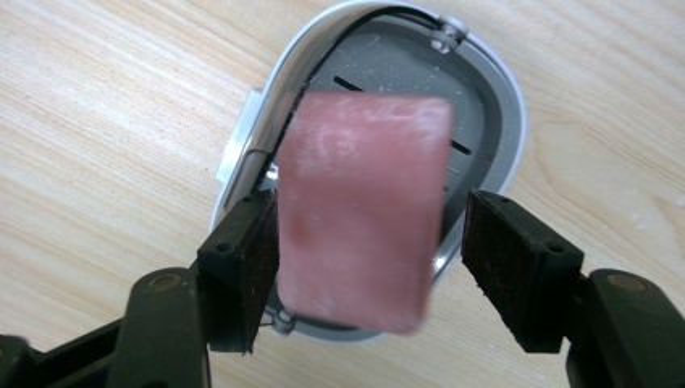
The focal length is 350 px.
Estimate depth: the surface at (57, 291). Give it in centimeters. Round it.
I'd say 20cm.
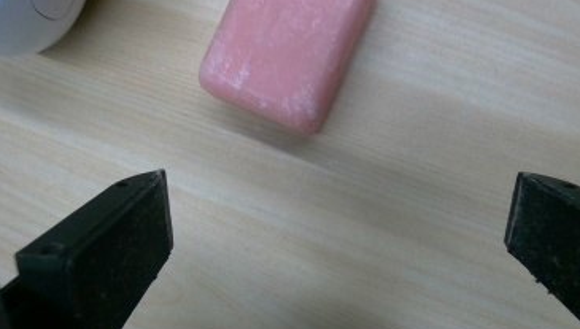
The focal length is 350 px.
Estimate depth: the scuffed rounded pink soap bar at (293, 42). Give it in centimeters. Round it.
I'd say 13cm.
